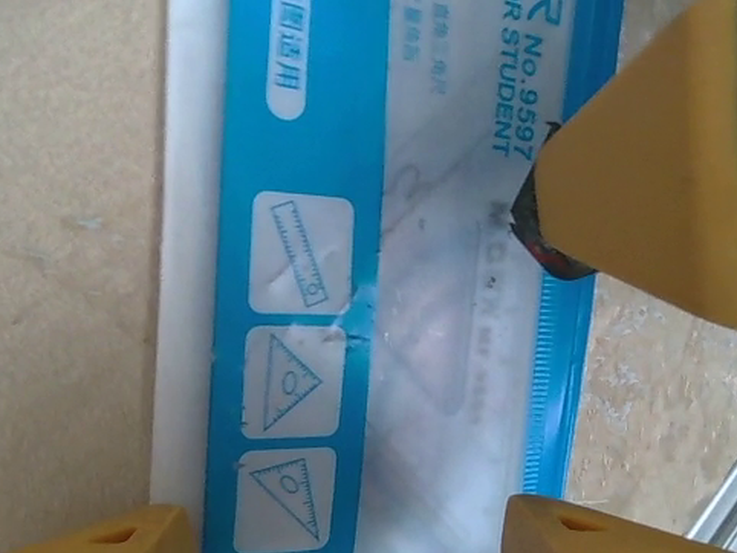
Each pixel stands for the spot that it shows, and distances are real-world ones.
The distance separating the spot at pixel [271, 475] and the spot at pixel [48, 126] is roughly 65 mm.
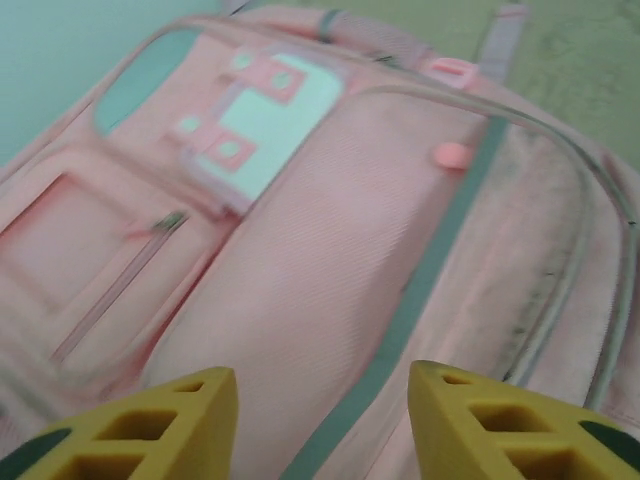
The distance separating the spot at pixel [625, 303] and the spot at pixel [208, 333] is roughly 190 mm.
